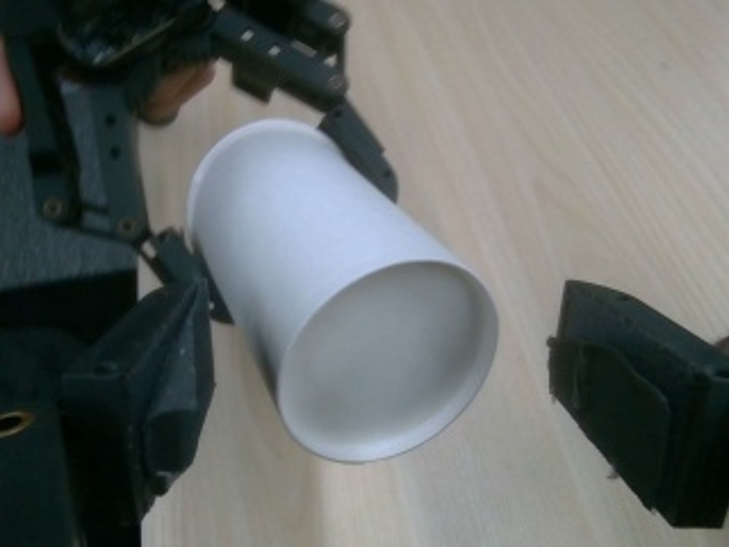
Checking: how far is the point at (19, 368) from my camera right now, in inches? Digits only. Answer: 12.2
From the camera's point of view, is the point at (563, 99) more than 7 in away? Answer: yes
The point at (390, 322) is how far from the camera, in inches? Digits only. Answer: 5.2
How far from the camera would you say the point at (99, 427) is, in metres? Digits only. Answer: 0.063
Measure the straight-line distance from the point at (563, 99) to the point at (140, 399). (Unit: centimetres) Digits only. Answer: 36.8
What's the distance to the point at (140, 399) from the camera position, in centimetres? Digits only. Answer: 6.6
